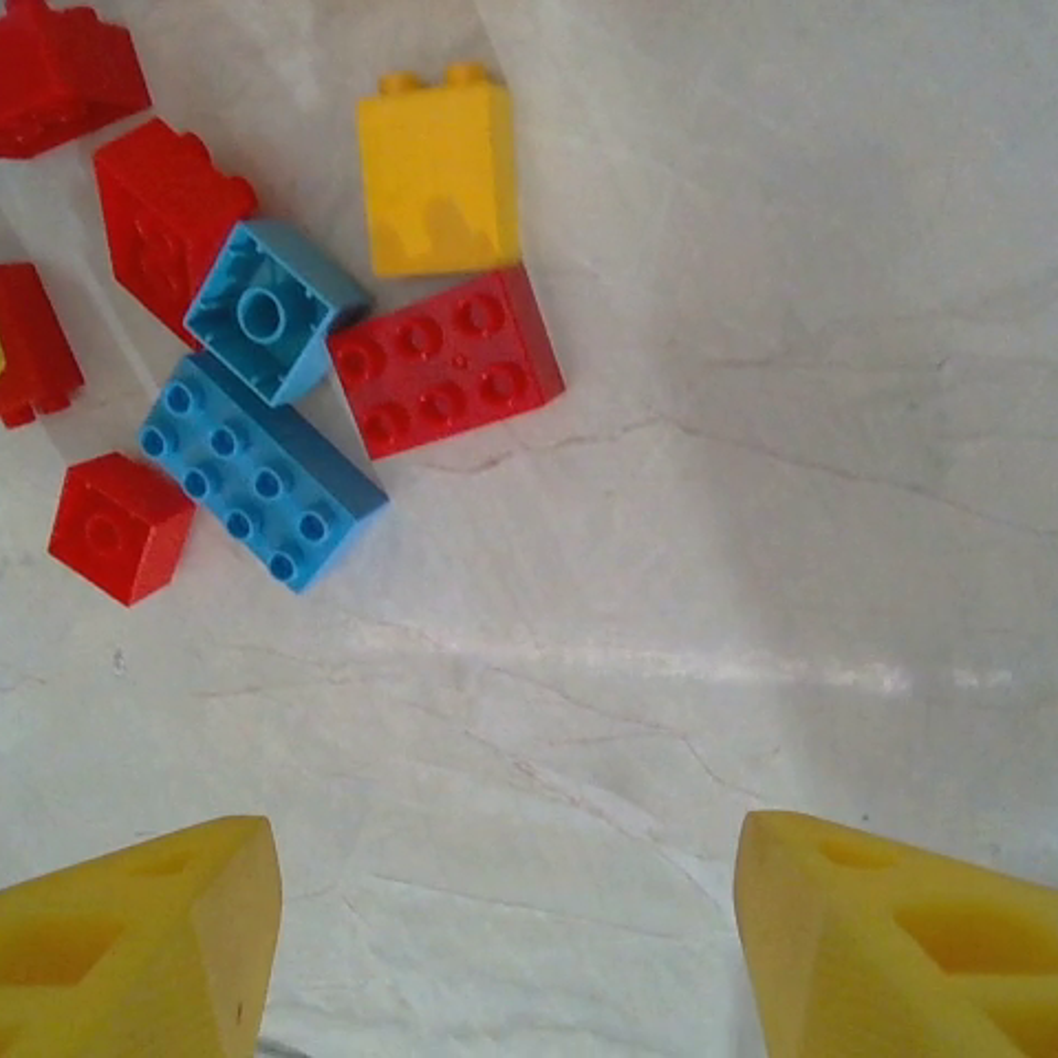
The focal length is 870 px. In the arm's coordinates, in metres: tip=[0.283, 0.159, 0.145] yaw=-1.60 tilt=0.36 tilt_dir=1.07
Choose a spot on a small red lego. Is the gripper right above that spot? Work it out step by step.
Small red lego: at (120, 530)
Where the gripper would land: (673, 523)
Error right in the picture ≈ -0.153 m
Error up in the picture ≈ -0.008 m
Picture right, in the arm's axes = (cos(yaw), sin(yaw)) = (cos(-1.60), sin(-1.60)) = (-0.029, -1.000)
Picture up, in the arm's axes = (-sin(yaw), cos(yaw)) = (1.000, -0.029)
Move = error right * picture right + error up * picture up = -0.153 * (-0.029, -1.000) + (-0.008) * (1.000, -0.029) = (-0.004, 0.153) m
Target = tip + move = (0.283, 0.159) + (-0.004, 0.153) = (0.279, 0.312) m
Distance to move = sqrt((-0.004)^2 + 0.153^2) = 0.153 m
Lined up (within 0.02 m)? 0.153 >= 0.02, so no
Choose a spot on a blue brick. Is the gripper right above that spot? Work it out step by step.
Blue brick: at (283, 490)
Where the gripper would land: (673, 523)
Error right in the picture ≈ -0.095 m
Error up in the picture ≈ 0.007 m
Picture right, in the arm's axes = (cos(yaw), sin(yaw)) = (cos(-1.60), sin(-1.60)) = (-0.029, -1.000)
Picture up, in the arm's axes = (-sin(yaw), cos(yaw)) = (1.000, -0.029)
Move = error right * picture right + error up * picture up = -0.095 * (-0.029, -1.000) + 0.007 * (1.000, -0.029) = (0.010, 0.095) m
Target = tip + move = (0.283, 0.159) + (0.010, 0.095) = (0.293, 0.254) m
Distance to move = sqrt(0.010^2 + 0.095^2) = 0.096 m
Lined up (within 0.02 m)? 0.096 >= 0.02, so no
